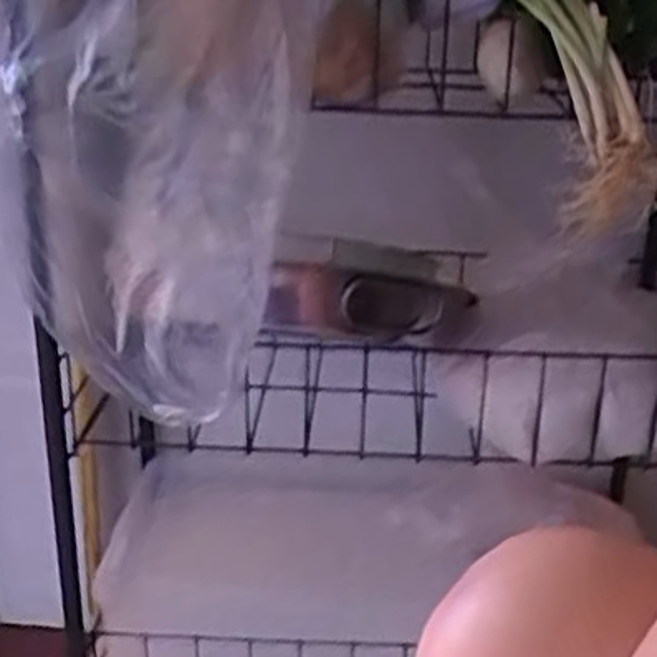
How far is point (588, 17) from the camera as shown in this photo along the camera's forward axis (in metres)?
0.562

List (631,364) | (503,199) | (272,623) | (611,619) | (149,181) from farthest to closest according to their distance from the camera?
1. (503,199)
2. (272,623)
3. (631,364)
4. (149,181)
5. (611,619)

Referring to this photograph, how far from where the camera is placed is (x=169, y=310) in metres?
0.566

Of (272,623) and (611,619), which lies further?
(272,623)

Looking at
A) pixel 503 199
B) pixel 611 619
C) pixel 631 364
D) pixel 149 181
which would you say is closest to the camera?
pixel 611 619

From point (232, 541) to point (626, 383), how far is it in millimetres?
359

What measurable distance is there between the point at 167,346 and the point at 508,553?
0.259 meters

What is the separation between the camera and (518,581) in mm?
361

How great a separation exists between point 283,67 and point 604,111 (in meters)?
0.170

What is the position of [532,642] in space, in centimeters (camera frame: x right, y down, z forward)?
(6.6, 10.3, 33.7)

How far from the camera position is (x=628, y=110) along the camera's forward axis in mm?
547

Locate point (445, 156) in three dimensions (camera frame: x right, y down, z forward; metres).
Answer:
(0.084, -0.122, 0.766)

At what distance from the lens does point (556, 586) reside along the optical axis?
35.5 centimetres

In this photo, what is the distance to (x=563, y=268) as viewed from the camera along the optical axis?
2.485ft

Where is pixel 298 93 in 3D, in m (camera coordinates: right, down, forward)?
(-0.015, -0.125, 0.582)

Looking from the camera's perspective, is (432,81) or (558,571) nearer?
(558,571)

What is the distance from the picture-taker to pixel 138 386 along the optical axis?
0.575m

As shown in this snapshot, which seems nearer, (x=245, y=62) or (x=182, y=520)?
(x=245, y=62)

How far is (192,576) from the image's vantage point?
2.639 feet

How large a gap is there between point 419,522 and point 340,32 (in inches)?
13.61

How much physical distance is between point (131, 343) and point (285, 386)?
0.690 feet

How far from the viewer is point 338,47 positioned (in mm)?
620

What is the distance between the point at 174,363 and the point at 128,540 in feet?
1.041
